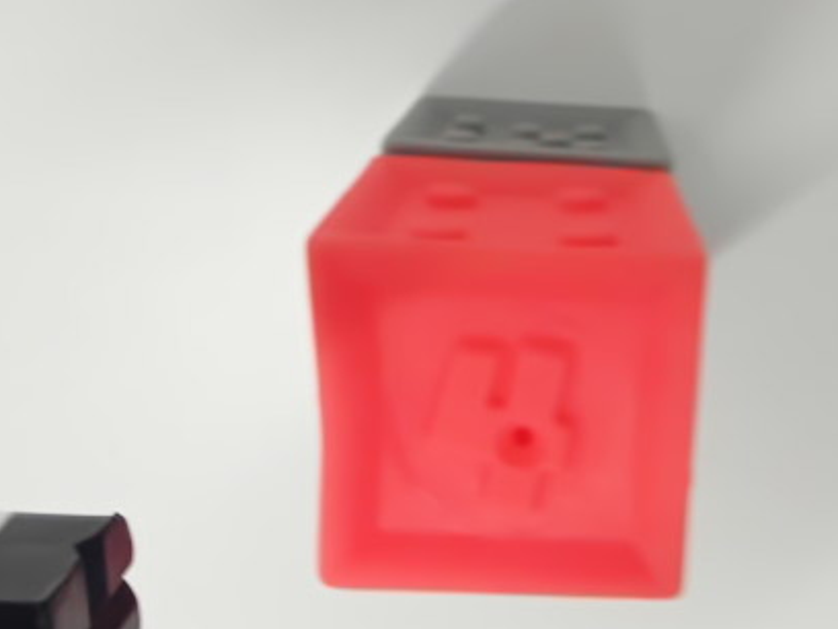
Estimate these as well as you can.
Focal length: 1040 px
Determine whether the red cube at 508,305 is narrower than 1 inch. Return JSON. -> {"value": false}
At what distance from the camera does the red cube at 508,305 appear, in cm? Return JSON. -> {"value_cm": 14.4}
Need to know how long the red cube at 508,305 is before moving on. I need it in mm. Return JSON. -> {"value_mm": 73}
